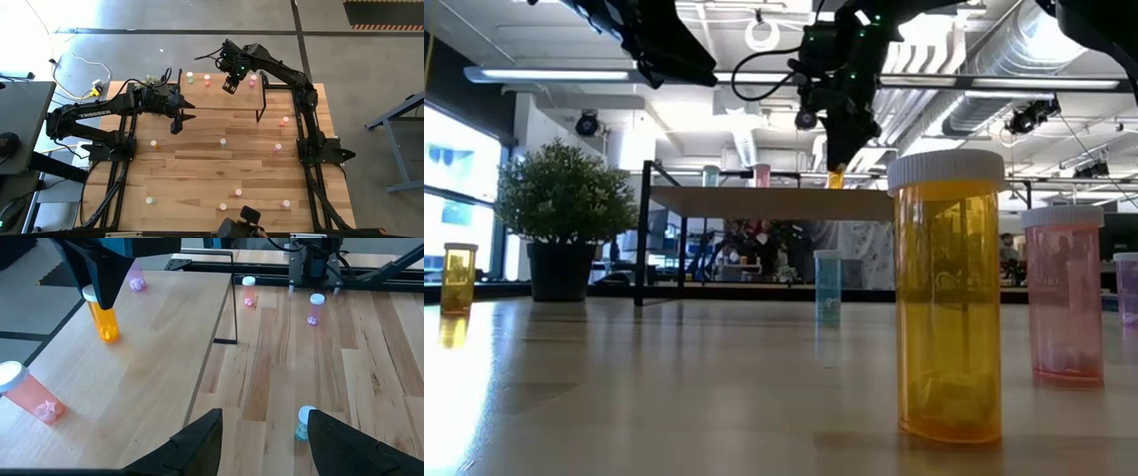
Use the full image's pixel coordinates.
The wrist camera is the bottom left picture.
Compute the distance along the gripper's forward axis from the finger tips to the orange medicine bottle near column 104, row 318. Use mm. The orange medicine bottle near column 104, row 318: 194 millimeters.
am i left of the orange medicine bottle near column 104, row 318 No
